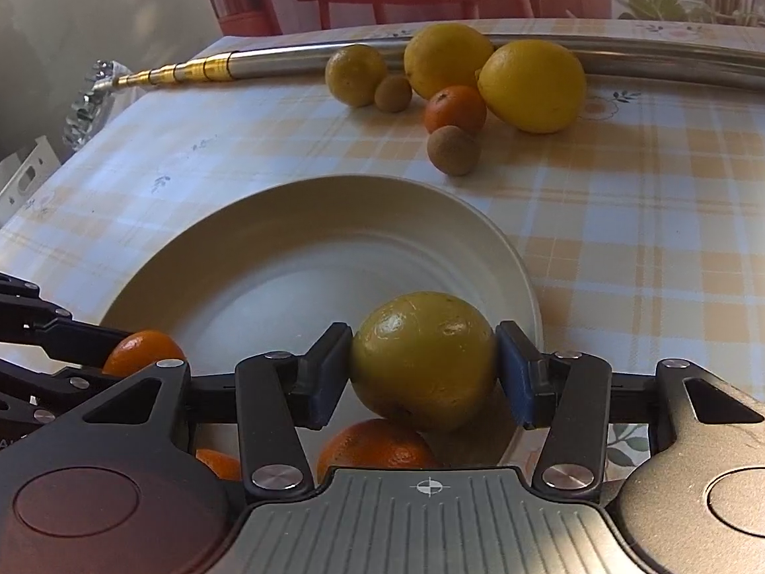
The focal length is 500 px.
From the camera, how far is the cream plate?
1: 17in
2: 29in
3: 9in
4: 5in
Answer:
3
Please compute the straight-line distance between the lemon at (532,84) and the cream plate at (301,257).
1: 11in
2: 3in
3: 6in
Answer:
3
